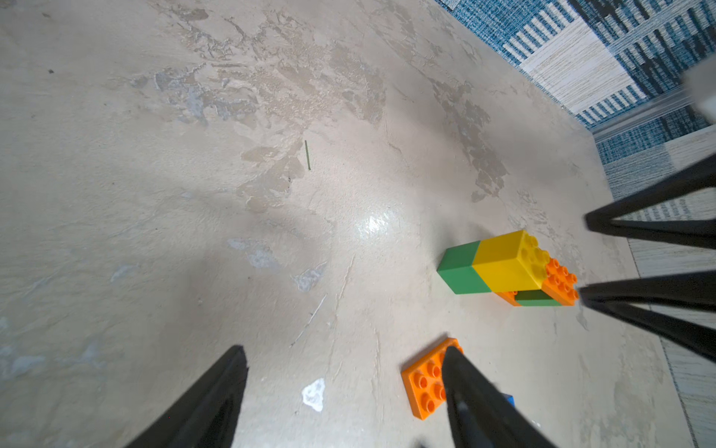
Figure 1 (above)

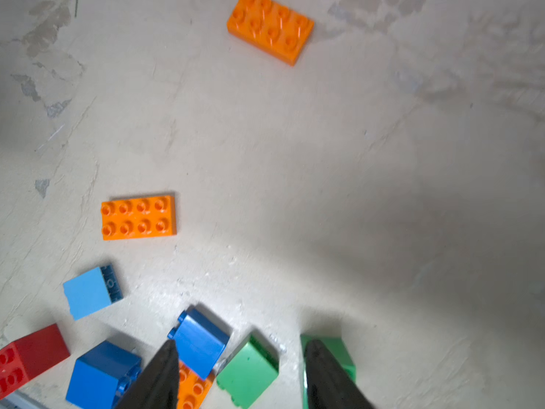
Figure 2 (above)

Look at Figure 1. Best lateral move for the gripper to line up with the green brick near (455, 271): right.
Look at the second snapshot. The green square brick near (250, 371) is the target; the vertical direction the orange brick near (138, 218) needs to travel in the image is down.
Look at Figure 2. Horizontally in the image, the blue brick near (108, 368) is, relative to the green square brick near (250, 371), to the left.
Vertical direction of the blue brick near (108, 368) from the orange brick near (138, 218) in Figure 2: down
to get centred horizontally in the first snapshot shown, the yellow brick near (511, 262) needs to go left.
